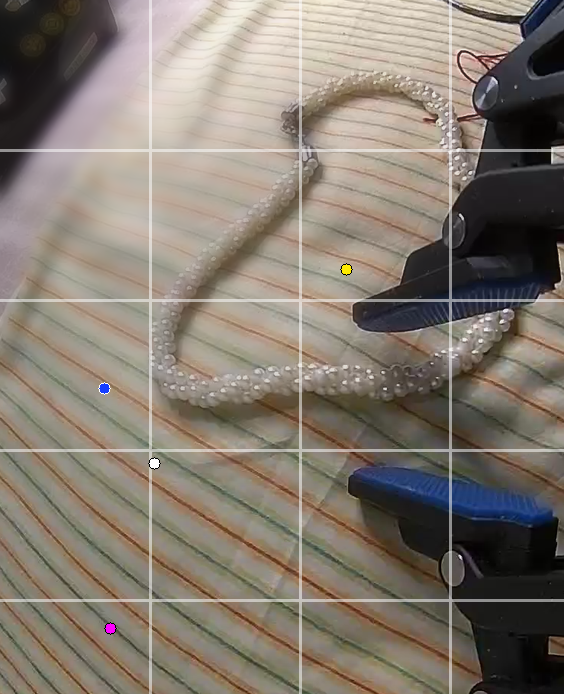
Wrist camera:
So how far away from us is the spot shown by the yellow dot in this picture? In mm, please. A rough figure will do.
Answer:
150 millimetres.
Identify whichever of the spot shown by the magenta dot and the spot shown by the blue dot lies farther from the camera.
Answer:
I think the spot shown by the blue dot.
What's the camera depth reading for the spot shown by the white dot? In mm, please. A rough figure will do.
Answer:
The camera is 139 millimetres from the spot shown by the white dot.
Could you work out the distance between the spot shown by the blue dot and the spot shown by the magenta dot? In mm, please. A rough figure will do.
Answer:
Close to 81 millimetres.
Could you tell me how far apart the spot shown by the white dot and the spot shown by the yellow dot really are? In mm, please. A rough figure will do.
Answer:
That's roughly 86 millimetres.
